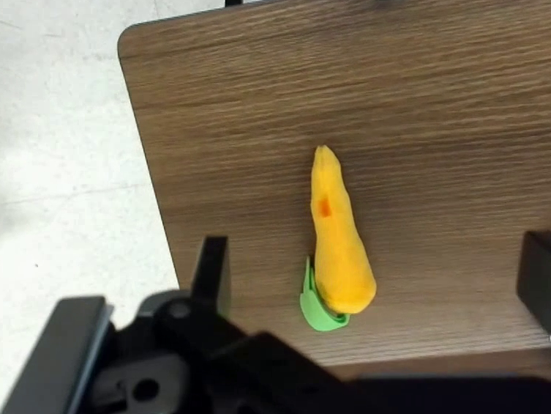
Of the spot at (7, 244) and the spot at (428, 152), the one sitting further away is the spot at (7, 244).
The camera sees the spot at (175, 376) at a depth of 11 cm.
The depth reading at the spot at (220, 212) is 40 cm.
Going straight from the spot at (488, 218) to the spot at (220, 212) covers 19 cm.
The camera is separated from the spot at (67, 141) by 118 cm.
